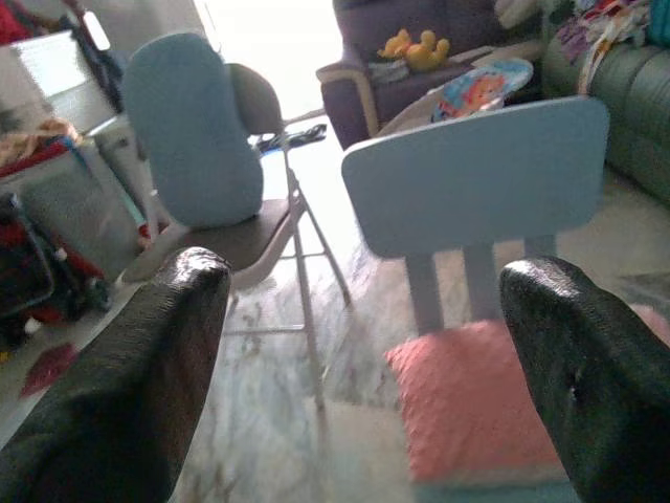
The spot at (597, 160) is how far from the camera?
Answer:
The spot at (597, 160) sits about 22.7 in away.
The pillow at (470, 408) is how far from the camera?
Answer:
The pillow at (470, 408) sits about 21.4 in away.
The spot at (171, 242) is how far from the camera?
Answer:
The spot at (171, 242) sits about 41.6 in away.
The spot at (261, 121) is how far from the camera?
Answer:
The spot at (261, 121) sits about 39.9 in away.
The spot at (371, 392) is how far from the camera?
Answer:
The spot at (371, 392) sits about 41.4 in away.
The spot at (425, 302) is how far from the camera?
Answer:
The spot at (425, 302) sits about 27.8 in away.
